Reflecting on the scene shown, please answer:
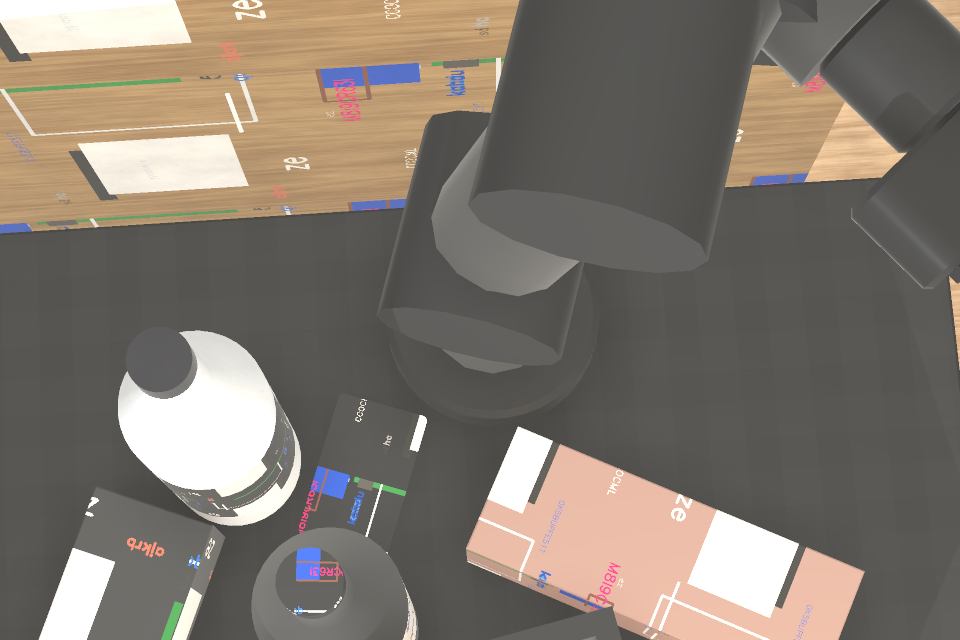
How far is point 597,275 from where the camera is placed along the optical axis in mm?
1293

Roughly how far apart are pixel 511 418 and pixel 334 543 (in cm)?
22.5

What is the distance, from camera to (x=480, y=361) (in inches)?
47.98

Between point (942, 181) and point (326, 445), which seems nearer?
point (942, 181)

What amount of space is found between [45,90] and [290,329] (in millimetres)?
335

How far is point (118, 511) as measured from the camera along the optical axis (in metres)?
1.206

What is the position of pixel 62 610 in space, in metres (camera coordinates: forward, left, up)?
(1.195, 0.229, -0.160)

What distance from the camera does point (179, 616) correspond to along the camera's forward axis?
1.194 meters

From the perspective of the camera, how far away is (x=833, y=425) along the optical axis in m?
1.273

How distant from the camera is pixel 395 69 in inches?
59.59

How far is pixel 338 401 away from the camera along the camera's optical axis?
1.277 metres

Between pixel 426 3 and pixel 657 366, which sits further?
pixel 426 3

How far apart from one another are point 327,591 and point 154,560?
27.1cm

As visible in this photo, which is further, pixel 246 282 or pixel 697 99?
pixel 246 282

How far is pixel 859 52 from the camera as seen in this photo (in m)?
0.910

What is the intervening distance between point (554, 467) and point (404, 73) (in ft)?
1.390

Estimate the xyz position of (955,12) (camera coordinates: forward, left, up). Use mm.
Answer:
(2096, -458, 296)
